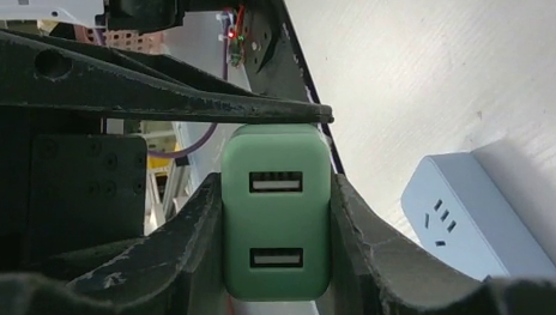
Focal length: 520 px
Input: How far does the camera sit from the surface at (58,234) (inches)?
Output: It's about 6.5 inches away.
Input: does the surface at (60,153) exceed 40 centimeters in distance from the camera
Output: No
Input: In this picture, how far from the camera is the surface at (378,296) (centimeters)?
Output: That's 6.7 centimeters.
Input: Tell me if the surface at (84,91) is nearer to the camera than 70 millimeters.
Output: No
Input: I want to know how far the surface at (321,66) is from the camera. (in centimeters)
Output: The depth is 40.9 centimeters.
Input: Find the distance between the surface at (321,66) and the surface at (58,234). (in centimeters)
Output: 28.2 centimeters or so.
